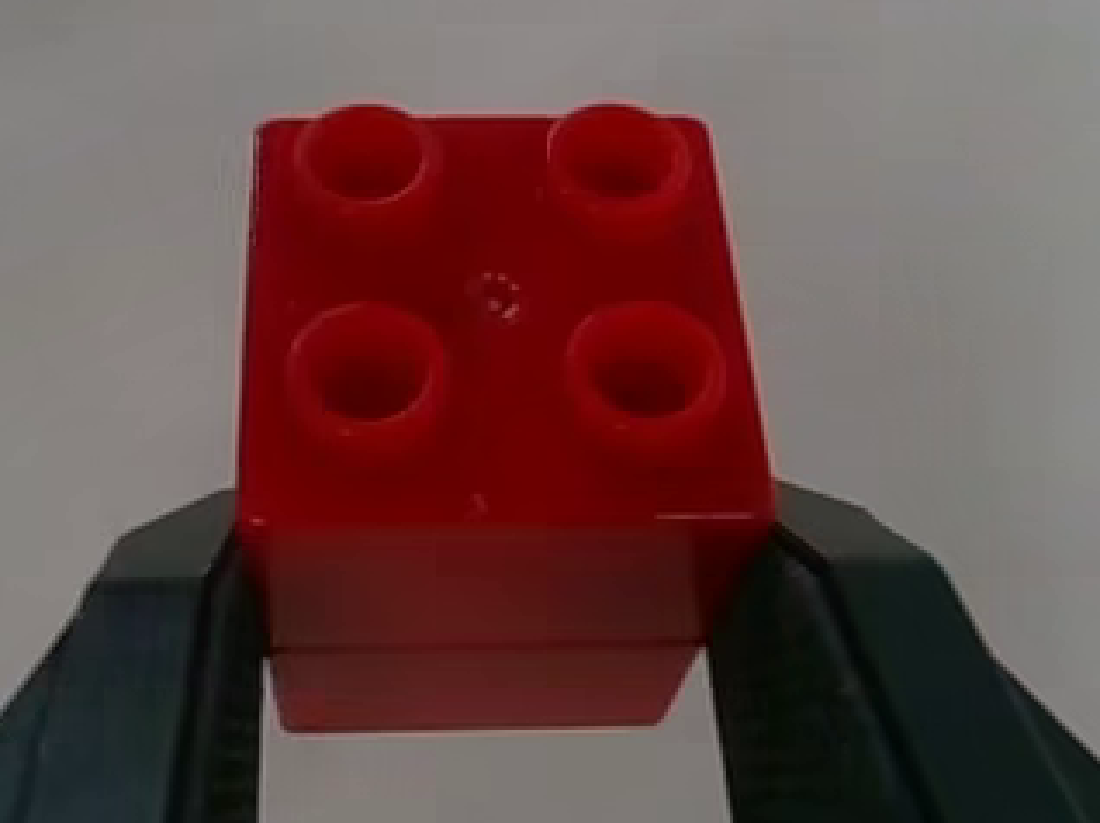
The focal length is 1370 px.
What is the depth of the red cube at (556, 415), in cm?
8.4
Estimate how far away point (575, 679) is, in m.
0.098
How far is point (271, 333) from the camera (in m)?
0.086
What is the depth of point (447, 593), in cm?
8.7
